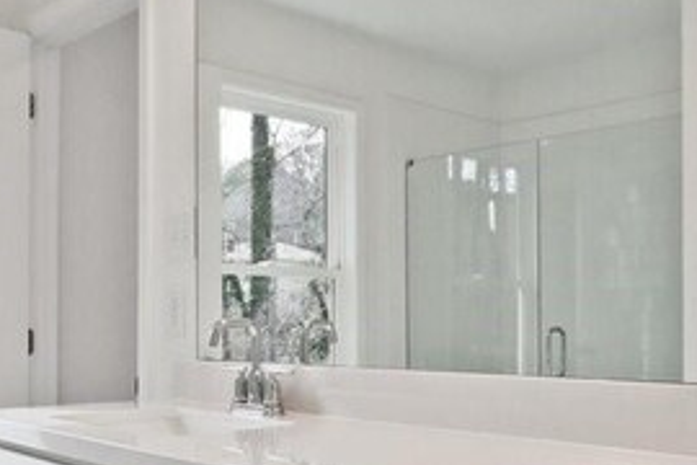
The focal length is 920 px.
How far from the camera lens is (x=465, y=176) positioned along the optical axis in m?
1.70

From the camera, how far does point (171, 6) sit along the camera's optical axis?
2.33 meters

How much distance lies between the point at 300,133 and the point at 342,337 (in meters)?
0.46

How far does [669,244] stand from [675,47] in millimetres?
296

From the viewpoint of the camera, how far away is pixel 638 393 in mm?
1401

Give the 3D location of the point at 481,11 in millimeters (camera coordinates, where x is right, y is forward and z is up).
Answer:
(241, 1720, 407)

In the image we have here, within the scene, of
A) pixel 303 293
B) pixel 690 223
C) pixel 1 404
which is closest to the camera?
pixel 690 223

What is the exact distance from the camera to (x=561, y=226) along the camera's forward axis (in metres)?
1.55

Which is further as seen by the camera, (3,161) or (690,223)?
(3,161)

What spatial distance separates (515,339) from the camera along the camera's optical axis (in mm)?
1587

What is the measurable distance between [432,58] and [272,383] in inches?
28.8

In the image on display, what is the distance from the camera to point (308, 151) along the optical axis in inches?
78.8

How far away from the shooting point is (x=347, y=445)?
1.51 m

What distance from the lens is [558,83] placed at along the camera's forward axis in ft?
5.18

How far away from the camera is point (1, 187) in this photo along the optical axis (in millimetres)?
2808

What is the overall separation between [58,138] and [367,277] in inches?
63.9

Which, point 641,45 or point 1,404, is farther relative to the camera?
point 1,404

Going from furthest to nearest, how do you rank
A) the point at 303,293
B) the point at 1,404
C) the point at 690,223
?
1. the point at 1,404
2. the point at 303,293
3. the point at 690,223

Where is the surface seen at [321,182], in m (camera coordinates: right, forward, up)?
(-0.06, 1.96, 0.11)

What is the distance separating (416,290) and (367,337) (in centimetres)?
15

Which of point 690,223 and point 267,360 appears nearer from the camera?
point 690,223

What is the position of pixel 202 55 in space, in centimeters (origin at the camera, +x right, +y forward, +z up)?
(-36, 224, 44)

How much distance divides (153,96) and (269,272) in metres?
0.62
